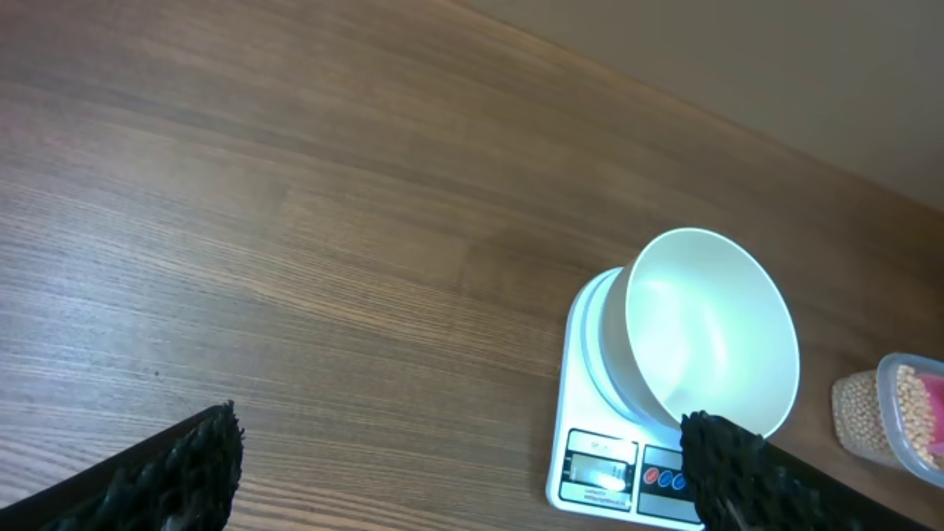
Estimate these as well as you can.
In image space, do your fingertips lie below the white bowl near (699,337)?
Yes.

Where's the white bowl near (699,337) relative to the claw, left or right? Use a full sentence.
The white bowl lies to the gripper's right.

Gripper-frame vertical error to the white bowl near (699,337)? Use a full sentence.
For the arm to point straight at the white bowl near (699,337), its up/down shift in the end effector's frame is 0.174 m down.

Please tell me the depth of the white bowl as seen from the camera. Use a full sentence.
In this image, the depth of the white bowl is roughly 0.430 m.

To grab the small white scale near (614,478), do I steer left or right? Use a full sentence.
Aligning the TCP with the small white scale requires a shift to the right.

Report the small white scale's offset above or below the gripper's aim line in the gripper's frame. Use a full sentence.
To line the gripper up with the small white scale in its own frame, it must move 0.253 m down.

